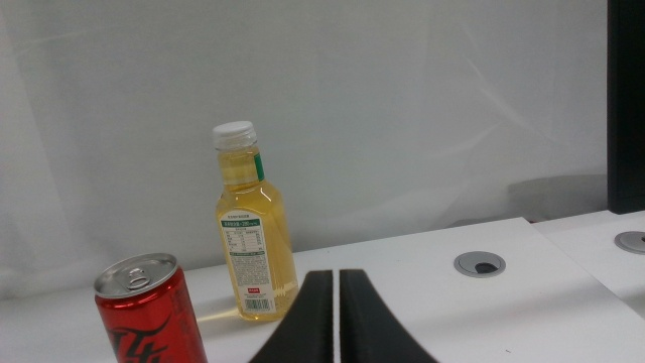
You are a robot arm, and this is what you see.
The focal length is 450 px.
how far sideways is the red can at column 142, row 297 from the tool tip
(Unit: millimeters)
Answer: 125 mm to the left
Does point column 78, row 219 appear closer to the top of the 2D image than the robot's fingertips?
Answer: yes
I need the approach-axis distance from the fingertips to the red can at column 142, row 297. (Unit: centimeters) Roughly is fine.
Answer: 16 cm
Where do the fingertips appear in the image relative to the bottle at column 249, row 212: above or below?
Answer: below
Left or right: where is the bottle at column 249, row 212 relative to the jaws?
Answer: left
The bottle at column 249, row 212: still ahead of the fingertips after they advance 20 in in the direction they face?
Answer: no
